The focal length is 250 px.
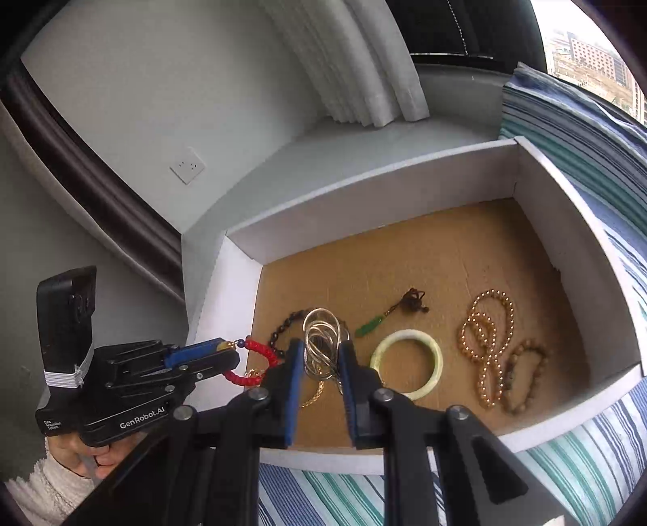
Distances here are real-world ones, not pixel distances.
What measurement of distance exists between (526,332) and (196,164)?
2.889 ft

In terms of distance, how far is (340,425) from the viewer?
242 millimetres

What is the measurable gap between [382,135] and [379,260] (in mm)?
385

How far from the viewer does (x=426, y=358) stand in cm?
23.8

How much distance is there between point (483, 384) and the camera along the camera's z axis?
193mm

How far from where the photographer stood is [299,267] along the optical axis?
400 mm

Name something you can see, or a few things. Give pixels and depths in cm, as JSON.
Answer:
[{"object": "wall socket", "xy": [186, 164], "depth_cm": 64.4}, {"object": "box", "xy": [364, 189], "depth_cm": 31.1}]

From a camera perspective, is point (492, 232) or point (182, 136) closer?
point (492, 232)

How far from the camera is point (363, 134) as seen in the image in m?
0.567

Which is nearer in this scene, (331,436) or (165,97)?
(331,436)

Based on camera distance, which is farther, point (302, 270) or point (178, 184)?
point (178, 184)

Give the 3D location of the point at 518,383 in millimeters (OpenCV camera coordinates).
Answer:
(201, 106, 175)

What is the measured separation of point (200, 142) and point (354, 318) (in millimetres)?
704

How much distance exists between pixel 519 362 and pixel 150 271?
82.6 cm

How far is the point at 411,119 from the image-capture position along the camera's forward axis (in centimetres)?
50.3

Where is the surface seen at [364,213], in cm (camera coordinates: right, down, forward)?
(6.4, -9.4, 34.5)

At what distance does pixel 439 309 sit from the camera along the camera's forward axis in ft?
0.859

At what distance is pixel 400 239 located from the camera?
33.8cm
